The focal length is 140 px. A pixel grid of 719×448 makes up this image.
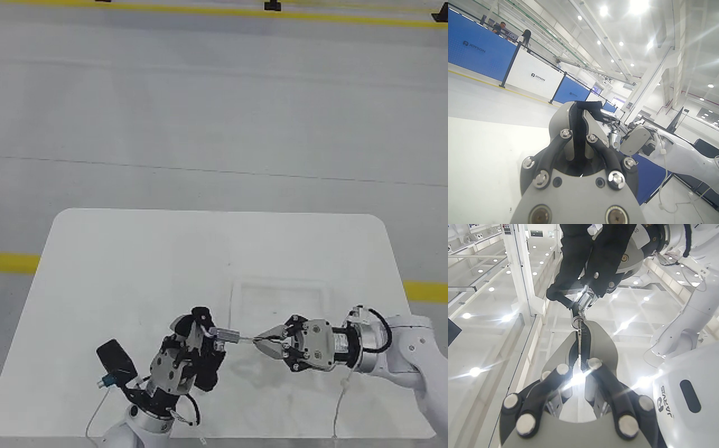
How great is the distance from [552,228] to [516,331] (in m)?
4.590

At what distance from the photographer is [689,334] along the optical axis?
0.459 meters

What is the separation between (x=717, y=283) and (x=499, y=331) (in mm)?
4621

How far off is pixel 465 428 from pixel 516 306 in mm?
3506

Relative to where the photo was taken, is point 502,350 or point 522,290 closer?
point 502,350

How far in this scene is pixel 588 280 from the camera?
0.170m

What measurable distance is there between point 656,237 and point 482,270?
6731 mm

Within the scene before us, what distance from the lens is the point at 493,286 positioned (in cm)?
486.8

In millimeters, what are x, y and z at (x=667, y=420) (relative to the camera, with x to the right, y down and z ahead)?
(186, 187, 316)

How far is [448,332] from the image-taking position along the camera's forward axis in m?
2.807

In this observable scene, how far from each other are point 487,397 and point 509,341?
62.42 inches

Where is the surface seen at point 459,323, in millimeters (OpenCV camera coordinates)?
(-3606, -364, 3729)

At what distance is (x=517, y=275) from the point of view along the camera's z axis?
4.287 m

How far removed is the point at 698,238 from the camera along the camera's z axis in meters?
0.195

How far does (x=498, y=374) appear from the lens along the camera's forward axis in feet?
11.509

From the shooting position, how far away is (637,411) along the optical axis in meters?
0.072

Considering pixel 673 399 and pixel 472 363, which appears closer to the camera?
pixel 673 399

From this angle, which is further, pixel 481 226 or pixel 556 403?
pixel 481 226

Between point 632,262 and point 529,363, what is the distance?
426.7 centimetres

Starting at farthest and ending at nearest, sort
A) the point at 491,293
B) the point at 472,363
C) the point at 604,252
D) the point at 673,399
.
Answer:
the point at 491,293 > the point at 472,363 > the point at 673,399 > the point at 604,252

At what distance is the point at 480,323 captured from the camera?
156.28 inches

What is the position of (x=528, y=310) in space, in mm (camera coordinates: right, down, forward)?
(-1826, -842, 4630)

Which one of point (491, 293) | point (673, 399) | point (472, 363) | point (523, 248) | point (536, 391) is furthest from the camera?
point (491, 293)
